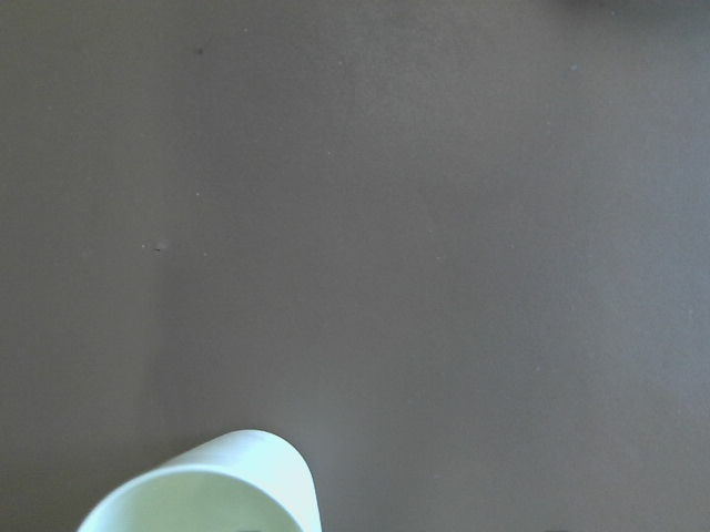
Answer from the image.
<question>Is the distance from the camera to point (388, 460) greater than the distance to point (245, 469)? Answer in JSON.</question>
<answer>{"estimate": true}</answer>
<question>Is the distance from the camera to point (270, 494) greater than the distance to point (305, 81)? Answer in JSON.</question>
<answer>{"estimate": false}</answer>
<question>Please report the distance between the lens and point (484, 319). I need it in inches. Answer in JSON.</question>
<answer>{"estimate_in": 9.3}</answer>
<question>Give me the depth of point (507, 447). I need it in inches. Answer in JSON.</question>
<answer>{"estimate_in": 9.1}</answer>
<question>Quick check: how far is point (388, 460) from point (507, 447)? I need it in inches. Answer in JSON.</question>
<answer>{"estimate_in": 2.1}</answer>
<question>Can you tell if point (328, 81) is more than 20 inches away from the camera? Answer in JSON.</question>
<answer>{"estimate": false}</answer>
